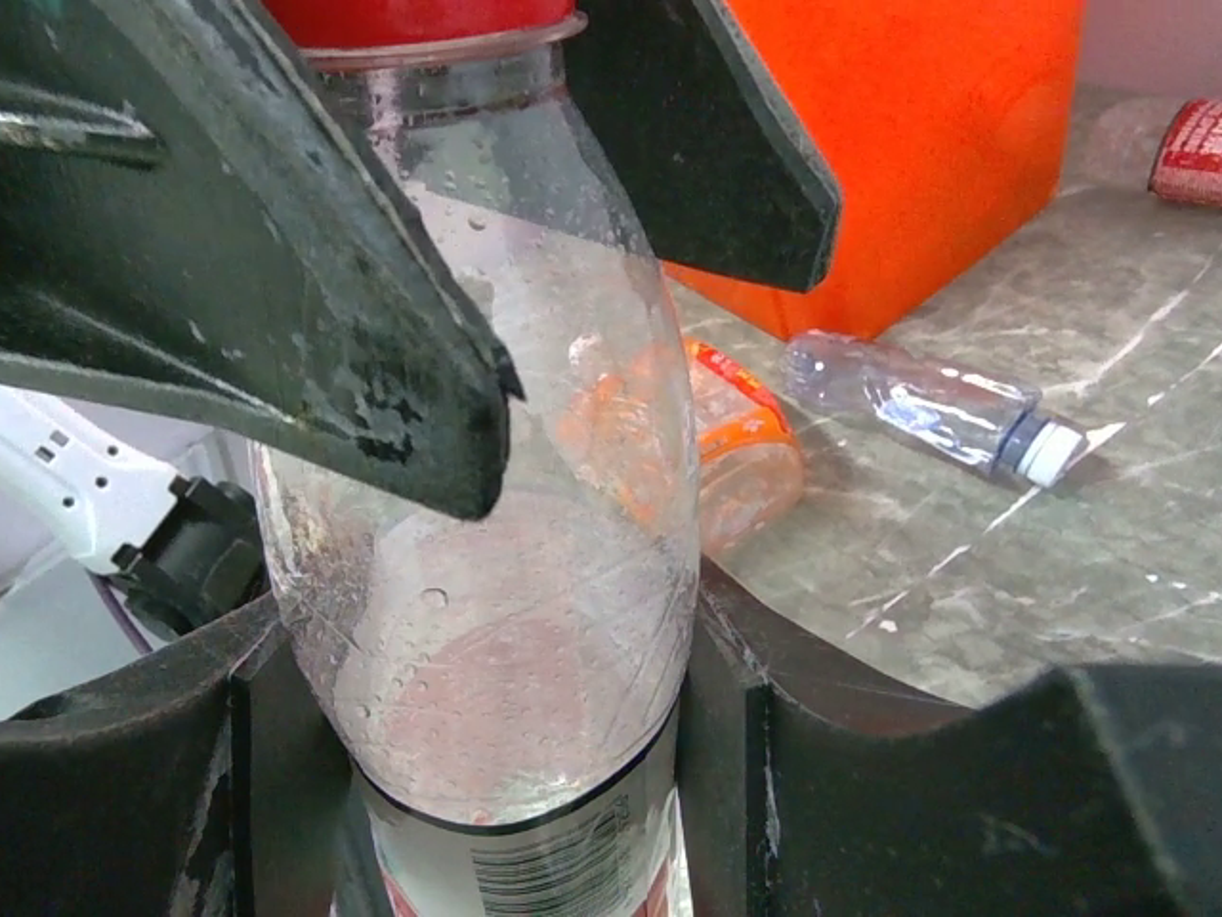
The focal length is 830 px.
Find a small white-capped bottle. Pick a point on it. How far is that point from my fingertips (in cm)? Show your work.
Where the fingertips would meet: pixel (523, 559), depth ≈ 14.9 cm
Small white-capped bottle: pixel (934, 411), depth ≈ 45.0 cm
Ahead = object depth − fingertip depth = 45.0 − 14.9 = 30.1 cm
Right of the fingertips ≈ 21.2 cm
Down from the fingertips ≈ -4.2 cm
Total distance = √(ahead² + right² + down²) = √(30.1² + 21.2² + (-4.2)²) = 37.1 cm
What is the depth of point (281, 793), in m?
0.094
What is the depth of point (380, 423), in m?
0.064
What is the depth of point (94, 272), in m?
0.081
